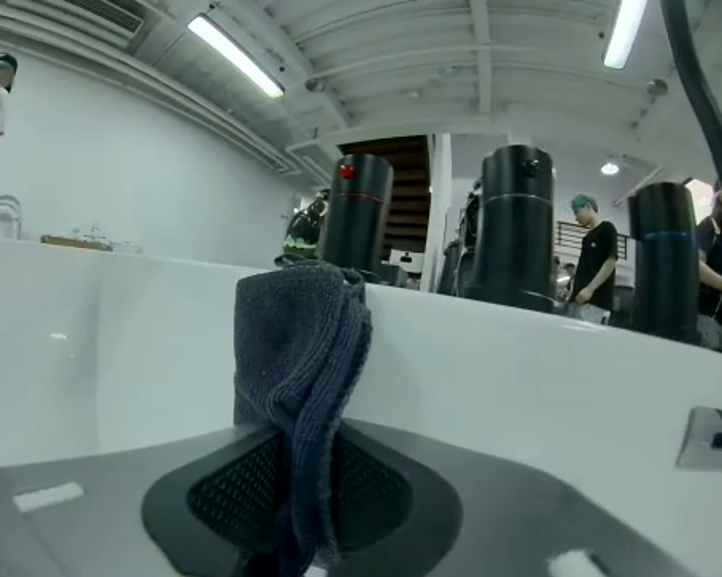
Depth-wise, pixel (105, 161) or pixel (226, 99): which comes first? pixel (105, 161)
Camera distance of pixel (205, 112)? 2.16 m
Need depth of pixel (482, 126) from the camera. 2.43 m
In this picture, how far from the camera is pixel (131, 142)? 1.66 m
